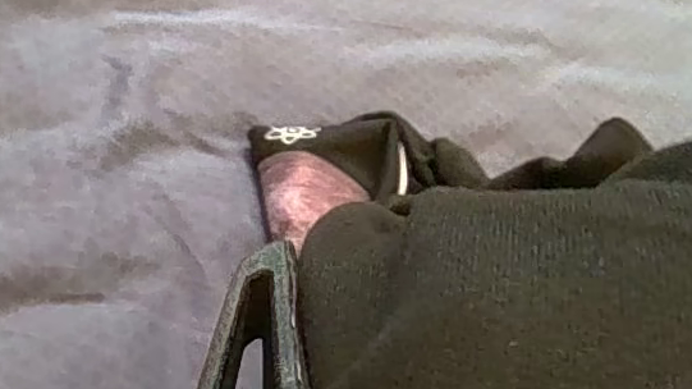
From where the camera is, is the point at 111,24 the more distant one compared to the point at 375,76? Reply YES or NO.
Answer:
NO
Find the real distance, not the image one, between the point at 111,24 and the point at 192,105. (in centimetres) Round it.
Answer:
5
How far off is the point at 211,224 from whoever took this picture (centimetres)? Round it.
Answer:
32
